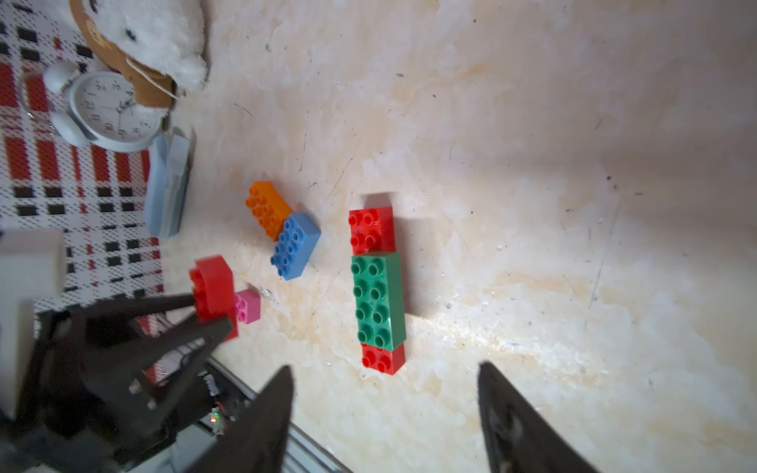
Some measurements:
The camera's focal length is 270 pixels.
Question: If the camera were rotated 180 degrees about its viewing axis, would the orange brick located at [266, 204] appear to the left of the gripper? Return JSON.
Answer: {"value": "no"}

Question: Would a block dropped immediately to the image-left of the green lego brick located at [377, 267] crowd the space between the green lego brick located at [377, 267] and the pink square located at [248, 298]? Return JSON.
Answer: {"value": "yes"}

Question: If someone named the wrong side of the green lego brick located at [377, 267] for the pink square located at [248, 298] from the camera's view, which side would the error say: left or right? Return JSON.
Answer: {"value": "right"}

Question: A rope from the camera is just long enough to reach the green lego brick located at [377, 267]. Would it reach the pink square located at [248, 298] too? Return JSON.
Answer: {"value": "no"}

